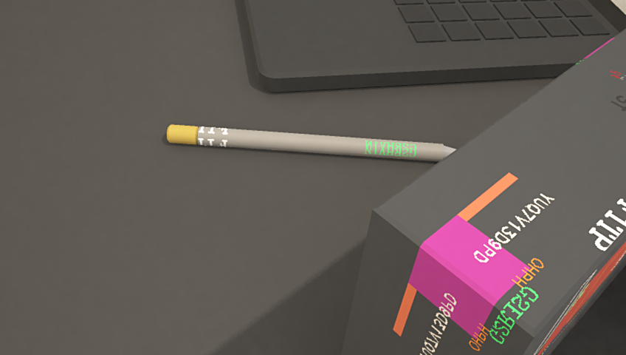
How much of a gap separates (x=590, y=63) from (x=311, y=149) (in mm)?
125

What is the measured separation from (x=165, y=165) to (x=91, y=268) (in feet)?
0.181

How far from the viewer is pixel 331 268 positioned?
212 millimetres

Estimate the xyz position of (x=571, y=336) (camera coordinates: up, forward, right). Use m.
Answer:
(-0.054, 0.199, 0.088)

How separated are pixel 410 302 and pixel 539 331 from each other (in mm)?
27

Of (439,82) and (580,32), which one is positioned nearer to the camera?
(439,82)

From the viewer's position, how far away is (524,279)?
100 millimetres

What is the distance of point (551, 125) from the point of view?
0.131m

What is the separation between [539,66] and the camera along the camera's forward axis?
0.980 ft

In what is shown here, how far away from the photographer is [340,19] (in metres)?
0.311

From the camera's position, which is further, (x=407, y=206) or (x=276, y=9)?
(x=276, y=9)

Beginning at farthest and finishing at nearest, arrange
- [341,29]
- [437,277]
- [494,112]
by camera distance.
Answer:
[341,29]
[494,112]
[437,277]

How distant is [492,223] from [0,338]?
15.8 cm

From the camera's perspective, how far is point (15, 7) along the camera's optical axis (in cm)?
31.9

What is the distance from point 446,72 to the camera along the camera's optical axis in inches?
11.43

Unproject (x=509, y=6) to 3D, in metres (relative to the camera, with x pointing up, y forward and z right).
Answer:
(0.097, 0.332, 0.112)

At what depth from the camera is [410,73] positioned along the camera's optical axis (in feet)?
0.940

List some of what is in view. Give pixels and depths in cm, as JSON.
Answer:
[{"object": "pen", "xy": [307, 143], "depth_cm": 24.9}]
